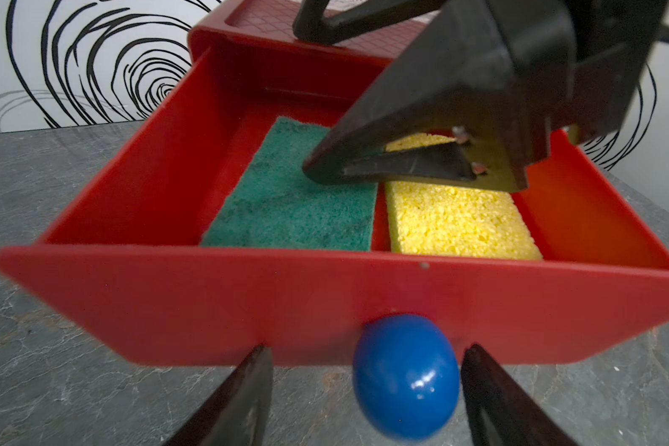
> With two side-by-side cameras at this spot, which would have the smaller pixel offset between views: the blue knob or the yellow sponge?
The yellow sponge
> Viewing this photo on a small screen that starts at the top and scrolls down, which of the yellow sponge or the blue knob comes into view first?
The yellow sponge
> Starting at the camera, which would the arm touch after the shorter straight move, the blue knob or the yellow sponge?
The blue knob
